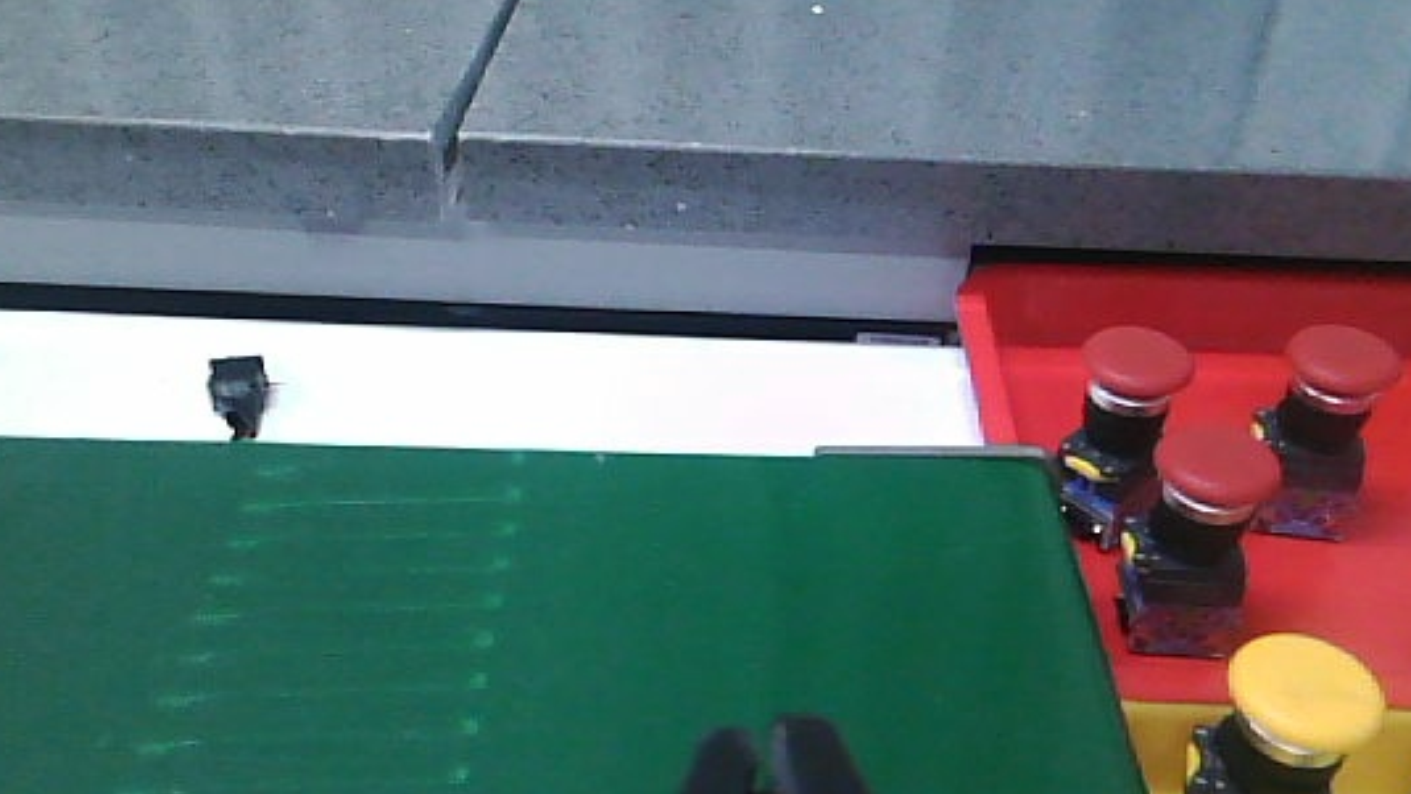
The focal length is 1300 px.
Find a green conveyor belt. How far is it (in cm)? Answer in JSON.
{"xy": [251, 647], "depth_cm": 34.2}
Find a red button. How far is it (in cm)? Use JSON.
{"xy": [1138, 362], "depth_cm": 44.5}
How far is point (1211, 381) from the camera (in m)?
0.572
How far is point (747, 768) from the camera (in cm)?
10.2
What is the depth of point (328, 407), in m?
0.540
